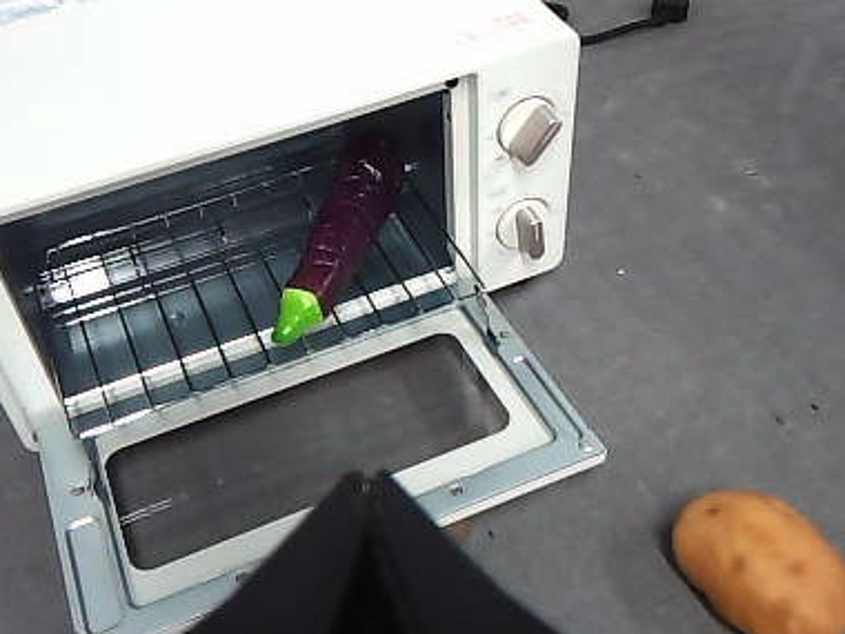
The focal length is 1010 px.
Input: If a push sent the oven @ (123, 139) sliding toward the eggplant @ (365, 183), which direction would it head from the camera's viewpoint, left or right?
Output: right
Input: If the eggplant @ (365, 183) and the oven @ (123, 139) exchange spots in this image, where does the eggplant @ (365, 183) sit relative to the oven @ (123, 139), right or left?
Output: left
